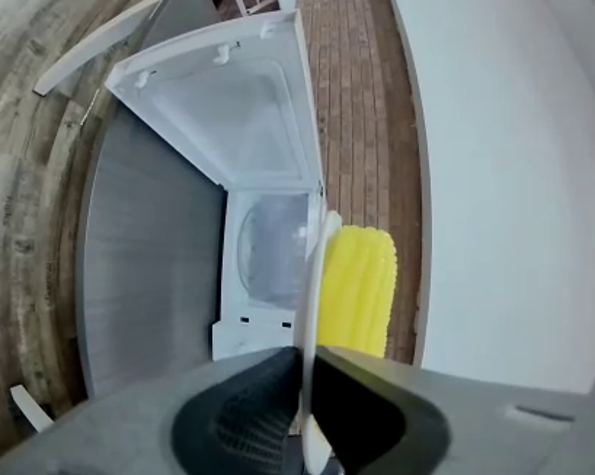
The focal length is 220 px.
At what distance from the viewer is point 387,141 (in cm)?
96.0

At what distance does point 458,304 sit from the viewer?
72.4cm

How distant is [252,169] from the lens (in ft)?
1.40

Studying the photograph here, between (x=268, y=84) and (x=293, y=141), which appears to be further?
(x=293, y=141)

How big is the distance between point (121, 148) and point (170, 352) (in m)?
0.35

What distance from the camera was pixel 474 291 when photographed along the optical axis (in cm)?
71.7

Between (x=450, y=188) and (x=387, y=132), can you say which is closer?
(x=450, y=188)

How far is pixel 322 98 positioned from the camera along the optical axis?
1.03m

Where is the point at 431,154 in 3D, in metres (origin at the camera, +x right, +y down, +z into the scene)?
(0.552, -0.350, 0.795)

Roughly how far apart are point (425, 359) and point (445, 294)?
0.28 metres

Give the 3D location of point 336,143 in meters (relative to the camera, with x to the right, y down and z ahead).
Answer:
(0.186, -0.456, 0.999)

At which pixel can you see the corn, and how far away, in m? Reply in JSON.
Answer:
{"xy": [357, 288], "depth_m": 0.129}

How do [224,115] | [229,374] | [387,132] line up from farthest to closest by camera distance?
[387,132]
[224,115]
[229,374]

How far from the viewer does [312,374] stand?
0.10 meters

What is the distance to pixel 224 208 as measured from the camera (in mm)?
539

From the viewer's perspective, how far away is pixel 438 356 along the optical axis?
0.72m

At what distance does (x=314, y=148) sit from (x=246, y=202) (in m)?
0.27

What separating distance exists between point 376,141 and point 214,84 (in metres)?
0.94
